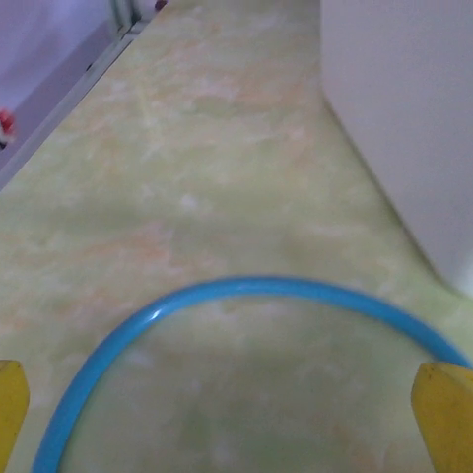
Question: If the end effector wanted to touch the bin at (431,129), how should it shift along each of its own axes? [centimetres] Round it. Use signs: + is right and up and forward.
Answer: [+8, +4, +8]

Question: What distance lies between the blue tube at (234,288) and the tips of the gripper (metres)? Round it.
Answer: 0.09

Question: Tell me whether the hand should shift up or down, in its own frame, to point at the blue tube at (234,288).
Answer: down

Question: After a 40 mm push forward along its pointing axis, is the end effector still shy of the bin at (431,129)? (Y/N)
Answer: Y

